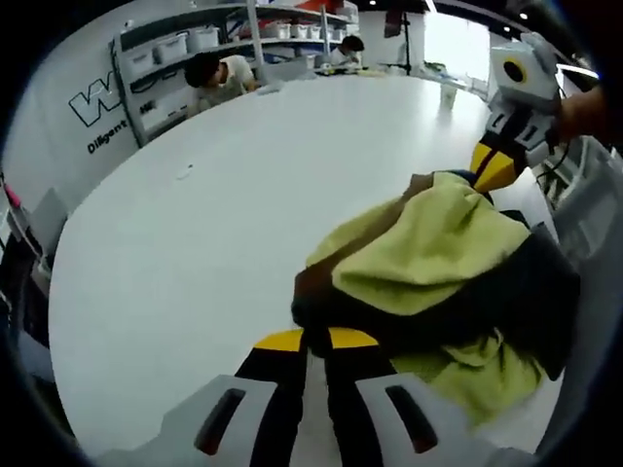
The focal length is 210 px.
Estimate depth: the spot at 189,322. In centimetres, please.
13.0 centimetres
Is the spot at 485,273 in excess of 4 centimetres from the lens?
yep
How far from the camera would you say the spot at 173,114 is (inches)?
53.1 inches
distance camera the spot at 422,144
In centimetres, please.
29.1 centimetres
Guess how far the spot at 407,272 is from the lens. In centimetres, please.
9.4 centimetres
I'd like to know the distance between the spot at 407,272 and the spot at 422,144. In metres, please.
0.292 metres
